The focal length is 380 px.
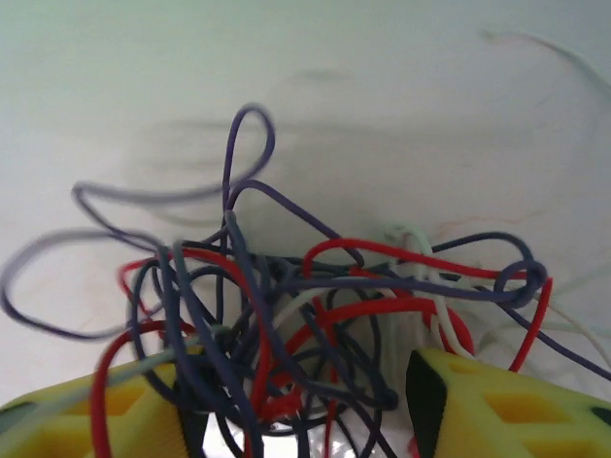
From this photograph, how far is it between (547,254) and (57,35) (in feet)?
0.53

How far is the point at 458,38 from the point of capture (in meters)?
0.11

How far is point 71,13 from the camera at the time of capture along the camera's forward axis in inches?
4.63

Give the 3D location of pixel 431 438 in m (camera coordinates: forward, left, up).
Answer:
(0.086, -0.029, -0.048)

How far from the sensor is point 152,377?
72 millimetres

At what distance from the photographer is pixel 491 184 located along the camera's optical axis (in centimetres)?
11.0

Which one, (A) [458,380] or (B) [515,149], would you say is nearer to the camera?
(A) [458,380]

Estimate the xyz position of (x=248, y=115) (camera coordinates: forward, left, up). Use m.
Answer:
(0.114, 0.017, 0.034)

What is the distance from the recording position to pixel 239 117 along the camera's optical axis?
114mm

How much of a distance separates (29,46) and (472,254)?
14.9 centimetres

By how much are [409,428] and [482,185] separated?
0.07m

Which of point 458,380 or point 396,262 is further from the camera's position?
point 396,262

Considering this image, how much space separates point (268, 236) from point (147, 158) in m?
0.04

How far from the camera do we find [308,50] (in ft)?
0.37

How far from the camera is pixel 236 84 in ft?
0.38

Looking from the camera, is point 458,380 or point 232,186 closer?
point 458,380

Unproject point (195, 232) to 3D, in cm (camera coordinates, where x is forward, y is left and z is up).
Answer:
(11.5, 3.3, -0.1)

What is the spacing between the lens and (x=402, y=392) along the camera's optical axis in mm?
106

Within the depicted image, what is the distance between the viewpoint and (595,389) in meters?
0.11

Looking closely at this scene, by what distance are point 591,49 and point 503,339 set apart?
8.7cm

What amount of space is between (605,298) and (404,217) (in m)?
0.06
